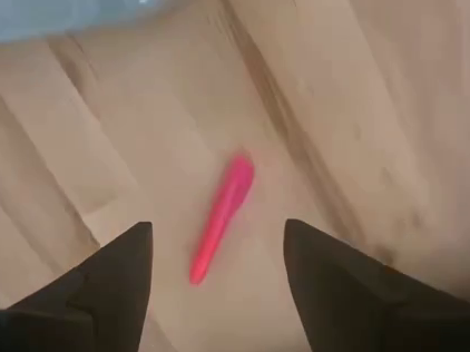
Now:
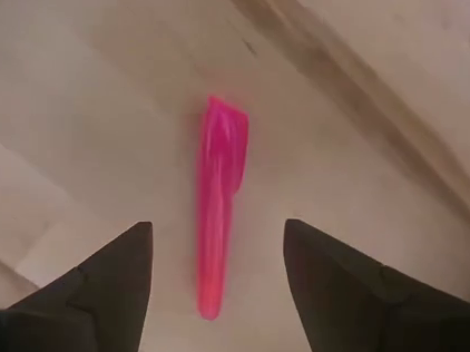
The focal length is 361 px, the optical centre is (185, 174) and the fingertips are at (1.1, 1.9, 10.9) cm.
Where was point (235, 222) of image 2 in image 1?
[230, 228]
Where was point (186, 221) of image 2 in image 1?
[199, 216]
